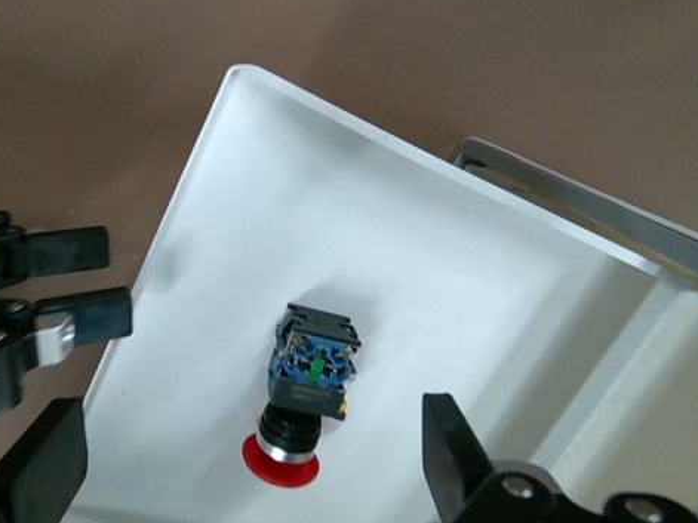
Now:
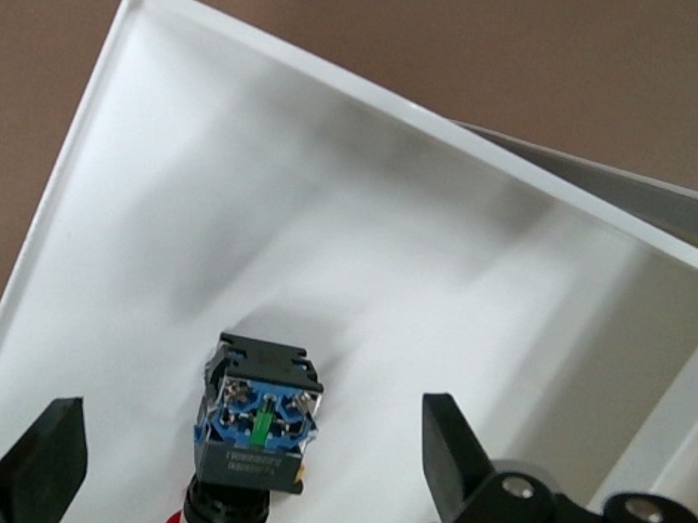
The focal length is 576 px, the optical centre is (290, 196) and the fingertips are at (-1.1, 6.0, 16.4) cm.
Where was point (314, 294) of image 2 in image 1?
[359, 277]
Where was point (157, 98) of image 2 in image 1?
[248, 136]
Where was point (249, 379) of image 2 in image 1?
[308, 334]
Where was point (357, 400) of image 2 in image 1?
[388, 354]
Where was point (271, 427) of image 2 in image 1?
[324, 369]
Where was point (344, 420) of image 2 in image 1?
[378, 371]
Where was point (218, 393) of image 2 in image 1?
[286, 343]
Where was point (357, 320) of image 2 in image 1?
[390, 297]
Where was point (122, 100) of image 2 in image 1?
[223, 138]
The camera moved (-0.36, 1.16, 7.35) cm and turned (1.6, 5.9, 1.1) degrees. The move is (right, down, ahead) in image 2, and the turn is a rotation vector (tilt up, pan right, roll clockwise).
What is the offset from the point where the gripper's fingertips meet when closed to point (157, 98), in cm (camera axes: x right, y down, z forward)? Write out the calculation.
Same point in image 1: (248, 136)
Lens distortion: small
With the camera's turn undone = (248, 136) rotated by (-1.6, -5.9, -1.1) degrees = (187, 153)
Disparity in y = 153 - 98 = 55 px
Pixels from centre = 153 - 196 = -43 px
Depth = (focal length × move down - pixels from centre × move ahead) / disparity = (576 × 1.16 - (-43) × 7.35) / 55 = (668.16 - (-316.05)) / 55 = 984.21 / 55 = 17.9 cm
Right of the camera = (x - centre x) × depth / focal length = (157 - 290) × 17.9 / 576 = -4.1 cm
Down from the camera = (y - centre y) × depth / focal length = (98 - 196) × 17.9 / 576 = -3.0 cm
From the fingertips = (right, down, depth) - fingertips = (-4.1, -3.0, 17.9) - (-1.1, 6.0, 16.4) = (-3.0, -9.0, 1.5) cm
If I closed now, would that point be between the fingertips? no
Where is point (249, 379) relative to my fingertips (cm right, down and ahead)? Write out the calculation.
Same point in image 1: (308, 334)
Lens distortion: small
With the camera's turn undone = (308, 334) rotated by (-1.6, -5.9, -1.1) degrees = (251, 352)
Disparity in y = 352 - 379 = -27 px
Pixels from centre = 352 - 196 = 156 px
Depth = (focal length × move down - pixels from centre × move ahead) / disparity = (576 × 1.16 - 156 × 7.35) / (-27) = (668.16 - 1146.6) / (-27) = -478.44 / (-27) = 17.7 cm
Right of the camera = (x - centre x) × depth / focal length = (249 - 290) × 17.7 / 576 = -1.3 cm
Down from the camera = (y - centre y) × depth / focal length = (379 - 196) × 17.7 / 576 = 5.6 cm
From the fingertips = (right, down, depth) - fingertips = (-1.3, 5.6, 17.7) - (-1.1, 6.0, 16.4) = (-0.2, -0.4, 1.3) cm
If I closed now, would that point be between the fingertips? no
